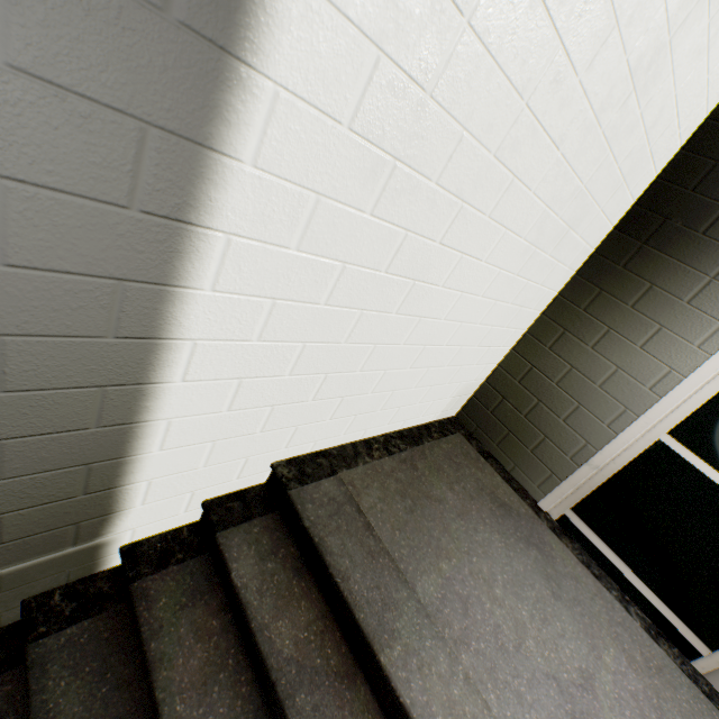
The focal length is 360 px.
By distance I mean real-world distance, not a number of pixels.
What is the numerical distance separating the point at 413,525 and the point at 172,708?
1195mm

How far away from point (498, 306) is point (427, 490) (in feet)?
3.88

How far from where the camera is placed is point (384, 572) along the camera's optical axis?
1612mm

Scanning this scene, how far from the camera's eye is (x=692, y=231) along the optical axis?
6.77 ft

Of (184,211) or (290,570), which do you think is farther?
(290,570)

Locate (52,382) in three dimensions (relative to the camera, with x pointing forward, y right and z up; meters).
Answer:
(0.88, -0.76, -0.06)

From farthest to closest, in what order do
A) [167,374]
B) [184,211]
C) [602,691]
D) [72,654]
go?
1. [602,691]
2. [72,654]
3. [167,374]
4. [184,211]

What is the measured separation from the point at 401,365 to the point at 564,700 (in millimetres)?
1615

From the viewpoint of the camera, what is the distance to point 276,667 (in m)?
1.30

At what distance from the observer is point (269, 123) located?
2.55 ft

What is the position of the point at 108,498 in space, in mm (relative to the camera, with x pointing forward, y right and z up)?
(1283, -896, -495)

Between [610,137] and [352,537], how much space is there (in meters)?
2.15

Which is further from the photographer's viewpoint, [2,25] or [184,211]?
[184,211]

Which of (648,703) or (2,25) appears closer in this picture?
(2,25)

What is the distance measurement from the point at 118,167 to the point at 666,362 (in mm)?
2751

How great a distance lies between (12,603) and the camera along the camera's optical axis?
1371 mm

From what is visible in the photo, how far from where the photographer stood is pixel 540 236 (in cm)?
184

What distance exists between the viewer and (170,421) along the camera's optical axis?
1206 mm

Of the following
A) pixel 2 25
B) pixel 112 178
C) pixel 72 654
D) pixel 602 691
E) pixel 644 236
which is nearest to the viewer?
pixel 2 25

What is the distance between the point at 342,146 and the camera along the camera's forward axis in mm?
908

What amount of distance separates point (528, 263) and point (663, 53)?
0.91 metres

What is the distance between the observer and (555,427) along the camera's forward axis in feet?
8.45

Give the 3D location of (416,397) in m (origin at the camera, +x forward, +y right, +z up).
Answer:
(2.33, 0.37, -0.24)
